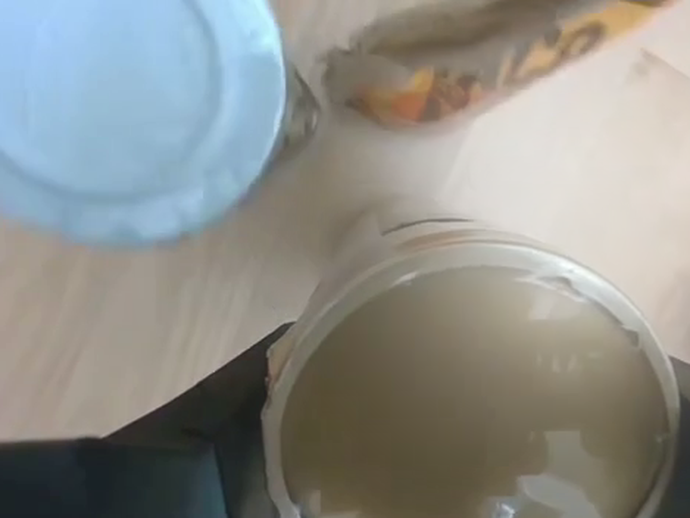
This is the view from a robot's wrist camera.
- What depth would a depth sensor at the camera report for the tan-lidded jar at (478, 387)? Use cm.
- 6.7 cm
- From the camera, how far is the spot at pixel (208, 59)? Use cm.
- 6.3 cm
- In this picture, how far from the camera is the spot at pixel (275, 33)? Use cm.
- 6.3 cm
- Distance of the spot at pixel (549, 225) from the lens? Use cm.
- 18.2 cm
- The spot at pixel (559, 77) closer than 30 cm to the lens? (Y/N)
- Y
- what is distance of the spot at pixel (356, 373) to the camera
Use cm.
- 6.8 cm
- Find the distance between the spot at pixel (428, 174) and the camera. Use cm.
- 17.4 cm
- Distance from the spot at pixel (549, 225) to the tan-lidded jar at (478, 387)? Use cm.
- 13.4 cm
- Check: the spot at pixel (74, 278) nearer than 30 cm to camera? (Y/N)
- Y
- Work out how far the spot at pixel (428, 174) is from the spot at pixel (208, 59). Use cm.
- 12.2 cm
